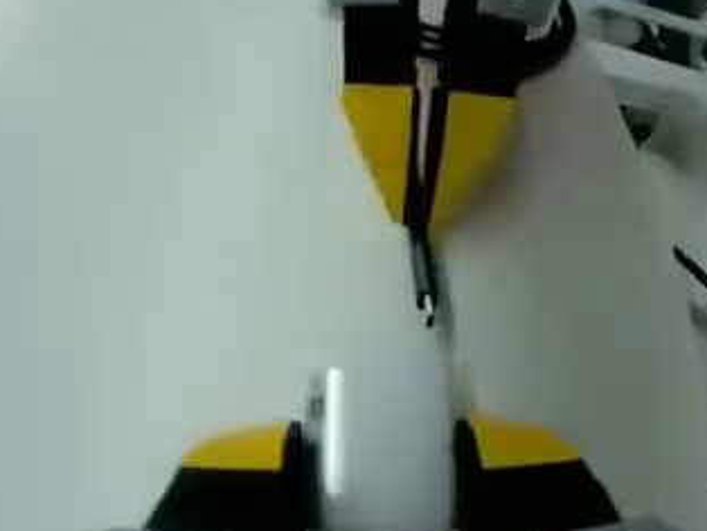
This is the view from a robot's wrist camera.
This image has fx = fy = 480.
camera depth of point x=32, y=403: 135 mm
point x=237, y=79 range from camera: 213 mm
point x=145, y=406 distance to camera: 139 mm
closer one (point x=176, y=437, point x=48, y=190): Point x=176, y=437
point x=48, y=190–point x=106, y=217 distance: 40 mm
point x=106, y=217 z-depth: 173 mm
